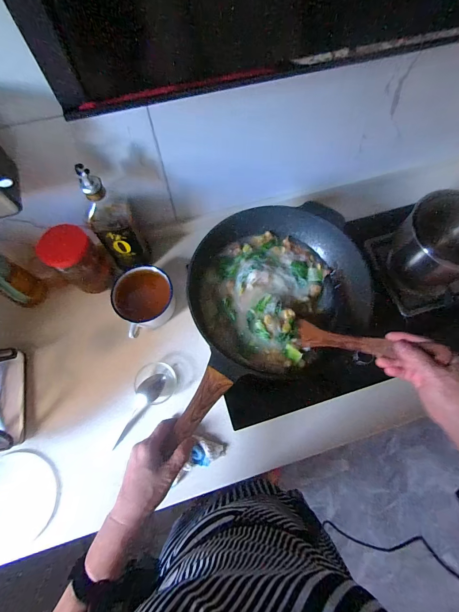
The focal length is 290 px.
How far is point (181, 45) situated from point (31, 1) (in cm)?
17.2

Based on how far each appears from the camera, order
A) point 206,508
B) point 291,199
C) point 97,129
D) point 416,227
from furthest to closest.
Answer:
point 291,199 → point 416,227 → point 206,508 → point 97,129

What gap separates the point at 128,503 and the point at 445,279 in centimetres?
73.3

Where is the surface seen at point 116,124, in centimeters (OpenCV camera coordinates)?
(-18.0, -29.0, 46.5)

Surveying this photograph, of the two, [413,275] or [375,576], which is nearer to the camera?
[375,576]

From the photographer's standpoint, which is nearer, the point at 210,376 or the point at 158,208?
the point at 210,376

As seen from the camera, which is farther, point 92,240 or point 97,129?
point 92,240

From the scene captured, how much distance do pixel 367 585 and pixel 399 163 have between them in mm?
958

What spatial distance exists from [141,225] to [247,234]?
237 millimetres

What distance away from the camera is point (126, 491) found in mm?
382

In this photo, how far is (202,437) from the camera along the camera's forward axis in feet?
1.98

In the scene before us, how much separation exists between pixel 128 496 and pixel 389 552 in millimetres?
441

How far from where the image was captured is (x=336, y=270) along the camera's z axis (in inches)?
24.81

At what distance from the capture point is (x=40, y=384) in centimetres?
64.6

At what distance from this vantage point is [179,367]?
0.68m

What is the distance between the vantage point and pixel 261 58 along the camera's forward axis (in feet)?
1.36

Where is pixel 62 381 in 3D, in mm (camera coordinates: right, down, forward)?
(-381, 172, 662)

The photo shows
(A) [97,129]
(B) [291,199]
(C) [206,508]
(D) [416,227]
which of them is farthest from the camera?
(B) [291,199]

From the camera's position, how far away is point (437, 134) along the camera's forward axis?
2.561 feet

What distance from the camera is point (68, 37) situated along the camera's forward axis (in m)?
0.32

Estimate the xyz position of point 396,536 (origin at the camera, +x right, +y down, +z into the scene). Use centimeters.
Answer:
(28.0, 38.7, 48.8)

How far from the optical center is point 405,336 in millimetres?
440

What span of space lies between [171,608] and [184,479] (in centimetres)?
29.8
